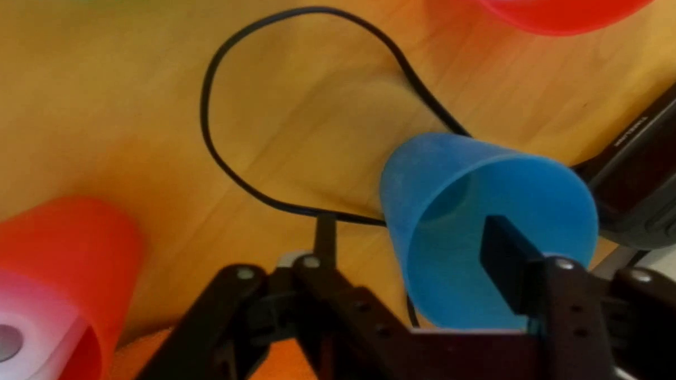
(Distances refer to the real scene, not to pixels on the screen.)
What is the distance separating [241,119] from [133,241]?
8.3 cm

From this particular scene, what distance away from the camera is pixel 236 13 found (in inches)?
7.49

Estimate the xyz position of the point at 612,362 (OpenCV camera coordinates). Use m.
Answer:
(0.050, 0.032, 0.076)

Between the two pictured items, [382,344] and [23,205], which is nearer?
[382,344]

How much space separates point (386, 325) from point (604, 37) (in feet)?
0.71

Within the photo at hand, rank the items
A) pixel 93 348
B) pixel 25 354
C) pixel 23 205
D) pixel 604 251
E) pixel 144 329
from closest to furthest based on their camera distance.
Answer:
1. pixel 25 354
2. pixel 93 348
3. pixel 23 205
4. pixel 144 329
5. pixel 604 251

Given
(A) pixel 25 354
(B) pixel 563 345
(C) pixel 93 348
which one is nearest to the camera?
(B) pixel 563 345

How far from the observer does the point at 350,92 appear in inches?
8.29

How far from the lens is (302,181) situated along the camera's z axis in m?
0.22

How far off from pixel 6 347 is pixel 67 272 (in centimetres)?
3.7

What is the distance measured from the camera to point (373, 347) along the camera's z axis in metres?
0.08

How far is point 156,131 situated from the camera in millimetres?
203

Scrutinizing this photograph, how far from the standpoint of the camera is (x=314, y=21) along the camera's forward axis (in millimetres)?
196

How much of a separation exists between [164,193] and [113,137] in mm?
36

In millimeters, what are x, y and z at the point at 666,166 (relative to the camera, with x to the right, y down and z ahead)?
(175, -13, 222)

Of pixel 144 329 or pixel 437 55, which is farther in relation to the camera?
pixel 144 329

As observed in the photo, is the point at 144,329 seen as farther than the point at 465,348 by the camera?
Yes

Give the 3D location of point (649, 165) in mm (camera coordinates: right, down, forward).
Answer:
(169, -13, 226)

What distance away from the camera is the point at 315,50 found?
0.20 meters

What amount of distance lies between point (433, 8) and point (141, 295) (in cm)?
21.9

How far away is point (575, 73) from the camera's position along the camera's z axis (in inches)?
8.88

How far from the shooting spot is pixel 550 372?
7.5 cm

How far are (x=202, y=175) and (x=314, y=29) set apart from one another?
9.3 cm
